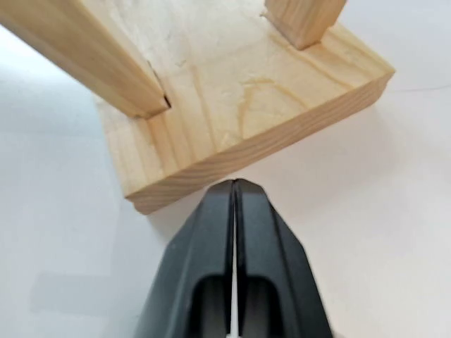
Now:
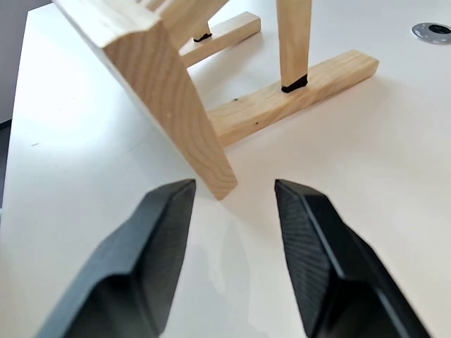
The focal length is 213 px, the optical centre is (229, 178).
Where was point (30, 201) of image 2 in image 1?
out of view
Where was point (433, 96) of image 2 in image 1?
out of view
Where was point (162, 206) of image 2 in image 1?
on the gripper
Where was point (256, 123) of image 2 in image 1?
moved
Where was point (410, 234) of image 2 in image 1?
out of view
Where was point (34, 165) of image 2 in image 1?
out of view
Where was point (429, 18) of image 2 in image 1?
out of view
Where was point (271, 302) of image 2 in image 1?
out of view
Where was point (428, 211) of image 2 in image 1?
out of view
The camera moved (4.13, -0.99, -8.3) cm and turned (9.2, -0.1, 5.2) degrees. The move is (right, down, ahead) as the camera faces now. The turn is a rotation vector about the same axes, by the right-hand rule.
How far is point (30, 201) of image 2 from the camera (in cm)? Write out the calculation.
Match in image 1: out of view, so can't triangulate
Depth: about 20.8 cm
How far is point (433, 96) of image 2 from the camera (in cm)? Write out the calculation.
Match in image 1: out of view, so can't triangulate
Depth: about 21.6 cm
